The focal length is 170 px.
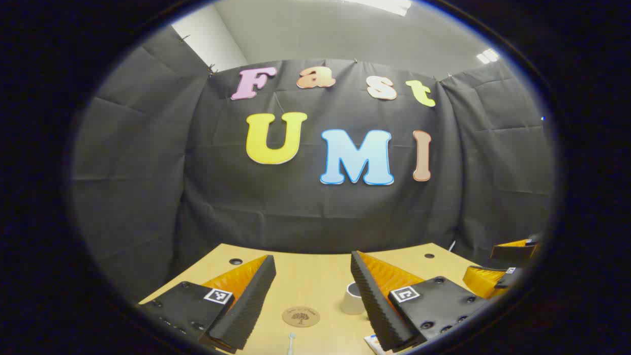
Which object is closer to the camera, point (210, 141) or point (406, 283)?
point (406, 283)

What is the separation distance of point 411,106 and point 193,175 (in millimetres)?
1566

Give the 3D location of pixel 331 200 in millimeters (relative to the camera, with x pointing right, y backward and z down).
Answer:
(84, -828, 132)

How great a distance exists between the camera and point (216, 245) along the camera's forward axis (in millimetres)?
779

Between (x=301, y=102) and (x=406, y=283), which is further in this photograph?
(x=301, y=102)

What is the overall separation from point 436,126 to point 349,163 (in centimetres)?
77.8

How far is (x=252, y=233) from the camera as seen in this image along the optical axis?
0.797m

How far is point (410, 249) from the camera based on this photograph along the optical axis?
744 mm

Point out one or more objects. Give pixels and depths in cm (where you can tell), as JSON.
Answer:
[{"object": "white cup", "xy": [352, 298], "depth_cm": 27.5}, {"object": "toothbrush", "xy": [290, 349]}, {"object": "pale wooden table", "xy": [312, 279], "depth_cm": 48.5}, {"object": "round brown coaster", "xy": [301, 316]}]

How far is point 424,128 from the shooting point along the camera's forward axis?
88.9 centimetres

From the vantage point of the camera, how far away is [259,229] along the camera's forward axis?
0.801 metres

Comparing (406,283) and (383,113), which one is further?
(383,113)

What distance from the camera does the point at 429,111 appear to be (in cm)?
91.2

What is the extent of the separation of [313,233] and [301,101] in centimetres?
88.0

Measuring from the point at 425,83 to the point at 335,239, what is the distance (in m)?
1.581

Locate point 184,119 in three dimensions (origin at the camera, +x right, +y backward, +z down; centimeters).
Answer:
(-94.2, -81.7, -48.2)

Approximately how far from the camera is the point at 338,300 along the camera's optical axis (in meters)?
0.345

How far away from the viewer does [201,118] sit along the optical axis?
88.9cm
